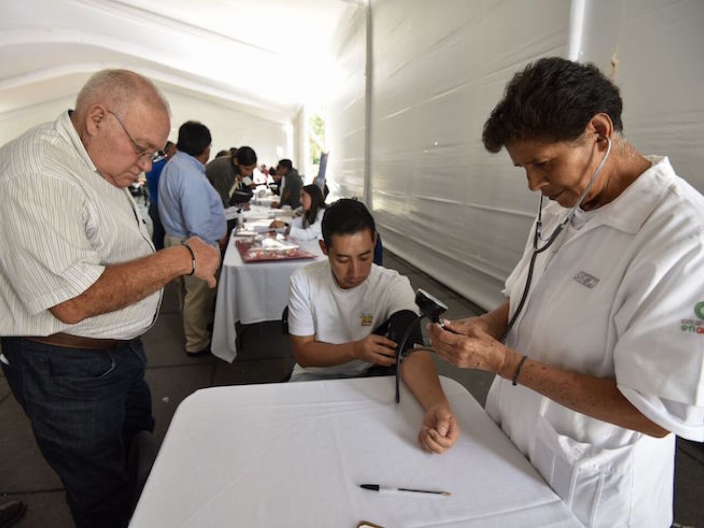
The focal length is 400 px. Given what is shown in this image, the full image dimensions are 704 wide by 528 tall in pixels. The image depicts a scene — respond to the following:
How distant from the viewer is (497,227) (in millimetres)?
3185

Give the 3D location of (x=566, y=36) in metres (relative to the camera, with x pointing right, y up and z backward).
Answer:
(1.24, 1.31, -2.34)

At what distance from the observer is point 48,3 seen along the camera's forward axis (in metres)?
8.81

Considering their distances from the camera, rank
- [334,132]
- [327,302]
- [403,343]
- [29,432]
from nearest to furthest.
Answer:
1. [403,343]
2. [327,302]
3. [29,432]
4. [334,132]

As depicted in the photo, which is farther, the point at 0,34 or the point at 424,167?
the point at 0,34

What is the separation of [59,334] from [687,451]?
2.57m

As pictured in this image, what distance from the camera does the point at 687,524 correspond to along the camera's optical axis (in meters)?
1.51

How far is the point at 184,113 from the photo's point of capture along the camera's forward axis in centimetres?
1666

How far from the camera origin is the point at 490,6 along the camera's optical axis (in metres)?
3.05

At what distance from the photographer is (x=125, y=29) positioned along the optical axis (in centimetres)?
1020

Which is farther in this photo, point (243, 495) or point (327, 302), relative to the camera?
point (327, 302)

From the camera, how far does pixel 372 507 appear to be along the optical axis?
71 cm

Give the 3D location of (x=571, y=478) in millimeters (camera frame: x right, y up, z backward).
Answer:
(413, -405, -766)

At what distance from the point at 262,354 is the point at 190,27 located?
9320 millimetres

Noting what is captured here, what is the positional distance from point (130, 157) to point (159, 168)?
10.1 ft

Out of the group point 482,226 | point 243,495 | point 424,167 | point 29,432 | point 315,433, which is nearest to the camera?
point 243,495

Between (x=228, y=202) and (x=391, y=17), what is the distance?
3159 millimetres

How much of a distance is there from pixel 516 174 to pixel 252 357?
2351 millimetres

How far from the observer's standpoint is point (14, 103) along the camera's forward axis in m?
15.2

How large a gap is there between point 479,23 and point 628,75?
158 cm

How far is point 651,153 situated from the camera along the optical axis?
195 cm

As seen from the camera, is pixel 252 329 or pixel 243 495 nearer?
pixel 243 495

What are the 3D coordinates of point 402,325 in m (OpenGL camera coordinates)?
(0.16, -0.20, -1.29)
